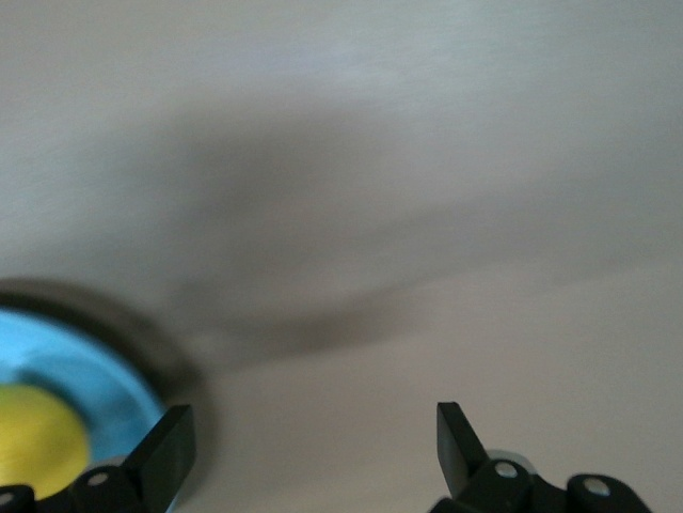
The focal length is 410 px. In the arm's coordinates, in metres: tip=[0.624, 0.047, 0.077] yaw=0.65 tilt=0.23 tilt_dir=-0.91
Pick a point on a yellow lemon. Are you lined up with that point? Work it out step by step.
Yellow lemon: pixel (44, 435)
Where the gripper would land: (323, 312)
Offset right in the picture ≈ -0.152 m
Offset up in the picture ≈ -0.053 m
Picture right, in the arm's axes = (cos(yaw), sin(yaw)) = (cos(0.65), sin(0.65)) = (0.796, 0.605)
Picture up, in the arm's axes = (-sin(yaw), cos(yaw)) = (-0.605, 0.796)
Move = offset right * picture right + offset up * picture up = -0.152 * (0.796, 0.605) + (-0.053) * (-0.605, 0.796) = (-0.089, -0.134) m
Target = tip + move = (0.624, 0.047) + (-0.089, -0.134) = (0.535, -0.087) m
Distance to move = sqrt((-0.089)^2 + (-0.134)^2) = 0.161 m
Lined up (within 0.02 m)? 0.161 >= 0.02, so no
